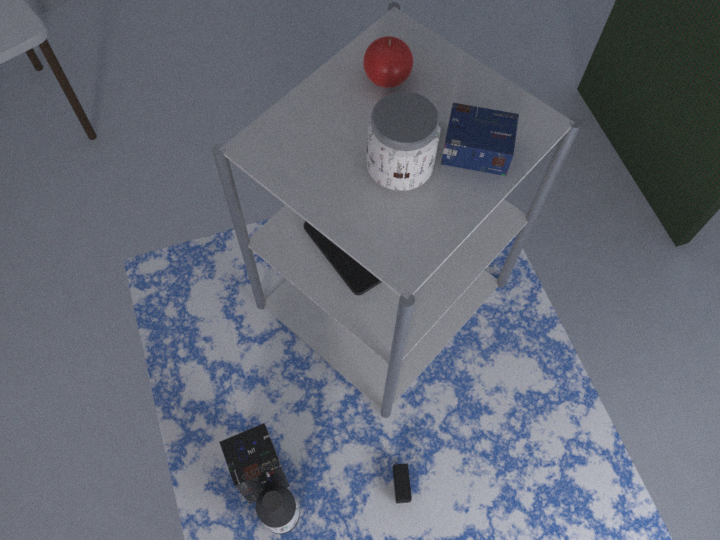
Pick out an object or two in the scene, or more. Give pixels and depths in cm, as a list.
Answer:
- box (253, 462): 102.6 cm
- bottle (278, 509): 102.2 cm

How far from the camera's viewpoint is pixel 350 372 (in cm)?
127.6

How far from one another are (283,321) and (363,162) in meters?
0.515

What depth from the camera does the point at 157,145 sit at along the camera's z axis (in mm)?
2270

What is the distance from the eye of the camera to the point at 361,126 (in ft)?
3.001

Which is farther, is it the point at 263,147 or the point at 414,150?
the point at 263,147

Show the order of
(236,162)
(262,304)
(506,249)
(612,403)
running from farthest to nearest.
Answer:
(612,403) → (506,249) → (262,304) → (236,162)

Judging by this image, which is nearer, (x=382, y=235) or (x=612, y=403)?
(x=382, y=235)

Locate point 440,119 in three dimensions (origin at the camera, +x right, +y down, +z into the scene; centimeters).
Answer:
(10.8, -20.2, 92.2)

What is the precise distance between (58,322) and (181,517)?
1.033 metres

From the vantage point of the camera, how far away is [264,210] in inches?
85.18

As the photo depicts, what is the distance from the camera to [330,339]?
4.279 feet

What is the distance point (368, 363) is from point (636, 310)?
3.598 ft

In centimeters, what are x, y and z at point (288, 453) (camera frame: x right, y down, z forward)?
(-12.6, 32.5, 121.2)

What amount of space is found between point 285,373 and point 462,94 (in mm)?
615

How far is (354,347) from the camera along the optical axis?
1.298 metres

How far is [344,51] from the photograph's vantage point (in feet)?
3.197

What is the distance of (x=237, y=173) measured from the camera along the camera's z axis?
2.225m
